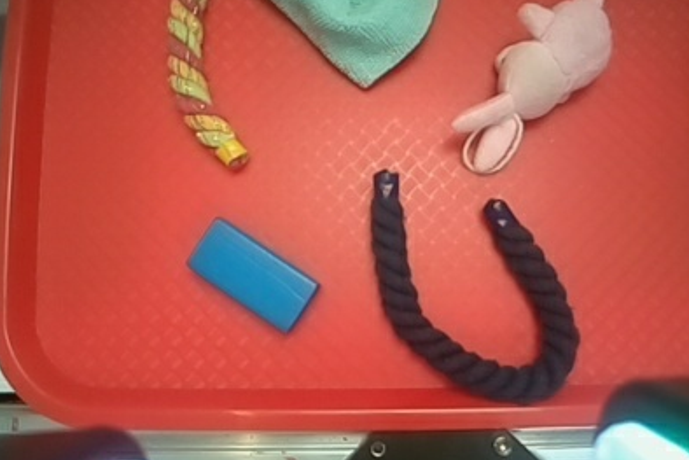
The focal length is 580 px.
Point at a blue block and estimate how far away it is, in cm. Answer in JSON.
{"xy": [254, 271], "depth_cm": 27.4}
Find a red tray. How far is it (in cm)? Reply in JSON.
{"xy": [46, 327], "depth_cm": 28.7}
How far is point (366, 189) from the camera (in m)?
0.29
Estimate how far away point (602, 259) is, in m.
0.29
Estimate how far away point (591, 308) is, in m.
0.29
